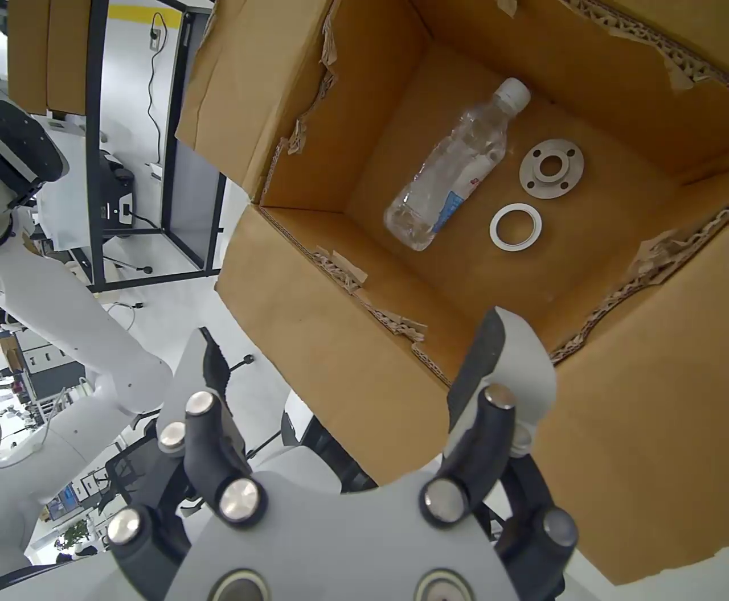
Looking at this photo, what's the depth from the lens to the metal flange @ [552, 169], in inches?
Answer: 10.5 in
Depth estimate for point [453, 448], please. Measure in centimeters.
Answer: 7.2 cm
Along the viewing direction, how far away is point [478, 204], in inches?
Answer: 12.3 in
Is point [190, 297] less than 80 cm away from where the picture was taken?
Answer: no
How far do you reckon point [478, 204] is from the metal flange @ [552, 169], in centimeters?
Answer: 7.9 cm
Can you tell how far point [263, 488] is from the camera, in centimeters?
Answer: 5.8 cm
